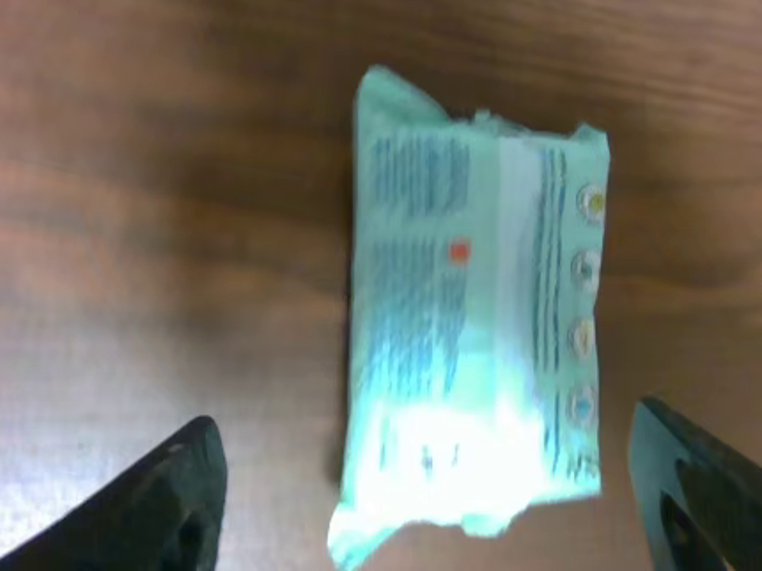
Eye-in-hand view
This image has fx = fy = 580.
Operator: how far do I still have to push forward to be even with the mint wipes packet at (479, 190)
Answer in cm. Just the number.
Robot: 6.6
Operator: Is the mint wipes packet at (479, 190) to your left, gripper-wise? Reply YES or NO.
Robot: NO
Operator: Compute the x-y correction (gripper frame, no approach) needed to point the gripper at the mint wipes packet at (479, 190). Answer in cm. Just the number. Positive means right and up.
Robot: (1.6, 2.4)
